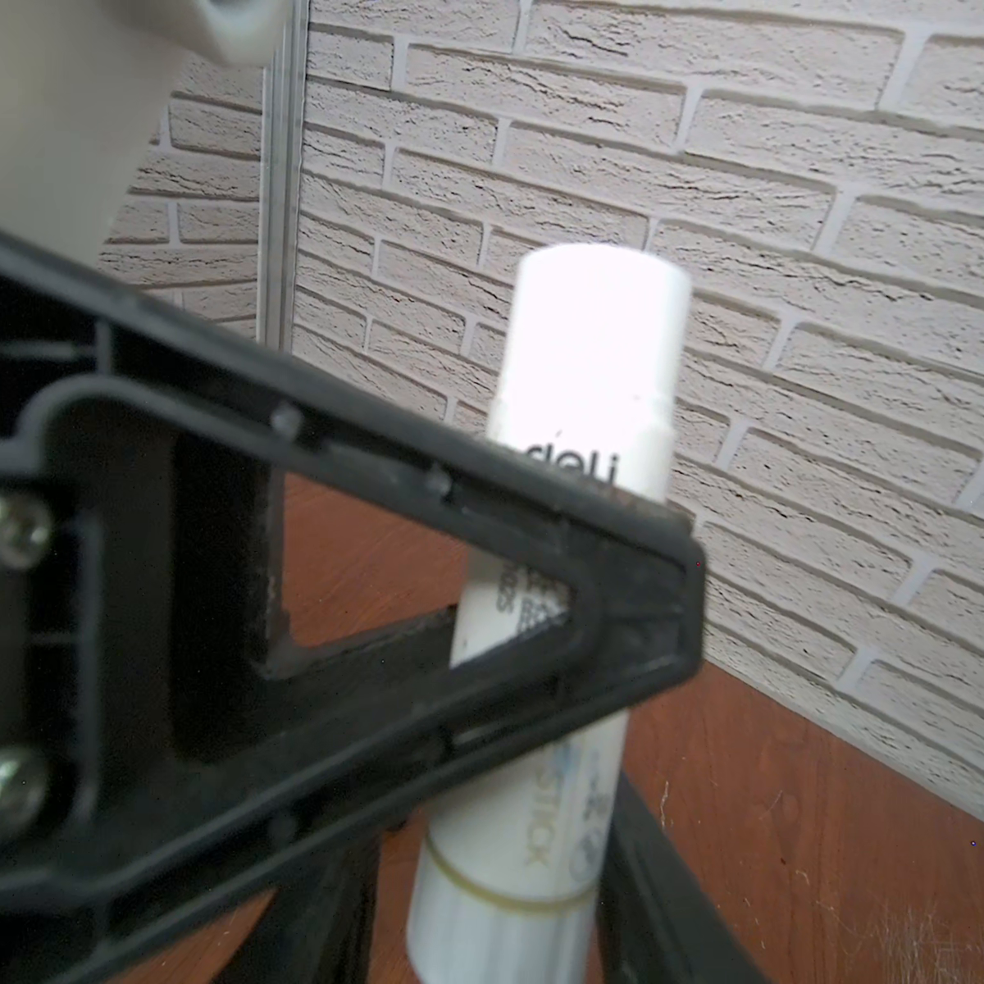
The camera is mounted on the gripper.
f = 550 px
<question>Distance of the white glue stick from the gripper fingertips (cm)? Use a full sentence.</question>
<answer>From the end effector fingertips to the white glue stick it is 6.8 cm.</answer>
